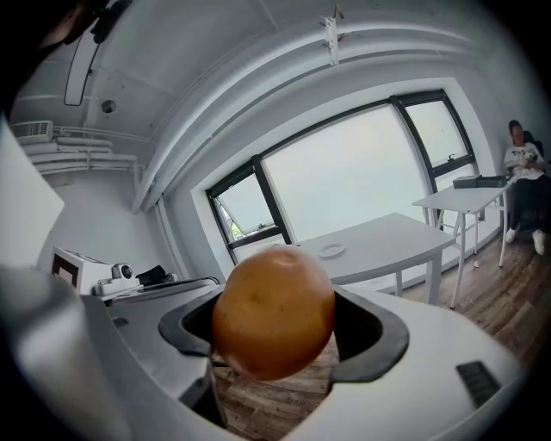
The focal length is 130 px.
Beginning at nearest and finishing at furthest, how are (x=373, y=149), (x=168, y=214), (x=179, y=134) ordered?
(x=179, y=134) → (x=373, y=149) → (x=168, y=214)

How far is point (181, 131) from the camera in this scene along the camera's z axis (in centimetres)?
80.0

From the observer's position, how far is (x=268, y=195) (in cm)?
140.4

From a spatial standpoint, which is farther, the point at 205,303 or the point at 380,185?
the point at 380,185

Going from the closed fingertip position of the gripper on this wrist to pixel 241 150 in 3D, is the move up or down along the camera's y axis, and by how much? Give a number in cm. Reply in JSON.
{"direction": "up", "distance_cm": 71.6}

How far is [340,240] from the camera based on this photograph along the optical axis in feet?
2.473

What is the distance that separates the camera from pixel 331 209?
4.229 feet

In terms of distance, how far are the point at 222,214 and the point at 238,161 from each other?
0.822 m

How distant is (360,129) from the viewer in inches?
40.48

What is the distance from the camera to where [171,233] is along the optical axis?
1.597 m

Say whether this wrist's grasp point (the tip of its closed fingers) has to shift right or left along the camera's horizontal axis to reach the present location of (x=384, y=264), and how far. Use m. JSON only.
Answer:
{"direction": "right", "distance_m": 0.379}

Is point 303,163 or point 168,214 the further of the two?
point 168,214

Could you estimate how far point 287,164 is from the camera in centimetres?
136.7

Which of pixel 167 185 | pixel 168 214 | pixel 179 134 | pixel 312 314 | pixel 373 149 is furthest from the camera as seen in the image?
pixel 168 214

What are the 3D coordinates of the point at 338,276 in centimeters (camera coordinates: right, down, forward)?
(22.8, 21.5, 43.0)

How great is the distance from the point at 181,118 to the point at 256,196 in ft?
3.792

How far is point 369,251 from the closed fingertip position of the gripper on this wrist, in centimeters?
57.5

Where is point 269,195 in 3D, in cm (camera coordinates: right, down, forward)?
(-7.6, -24.8, 139.7)

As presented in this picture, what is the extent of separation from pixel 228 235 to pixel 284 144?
139.2 cm

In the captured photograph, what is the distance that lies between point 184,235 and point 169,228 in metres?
0.254

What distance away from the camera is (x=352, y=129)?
1056 mm

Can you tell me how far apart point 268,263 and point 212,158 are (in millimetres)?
1575

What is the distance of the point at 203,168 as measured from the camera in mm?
1360

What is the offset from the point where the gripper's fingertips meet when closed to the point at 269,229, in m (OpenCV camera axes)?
(-0.073, 0.071, 1.372)

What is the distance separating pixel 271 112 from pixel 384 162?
46.50 inches

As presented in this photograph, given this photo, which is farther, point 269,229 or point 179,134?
point 269,229

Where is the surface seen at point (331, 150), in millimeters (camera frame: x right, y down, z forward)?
(559, -696, 1176)
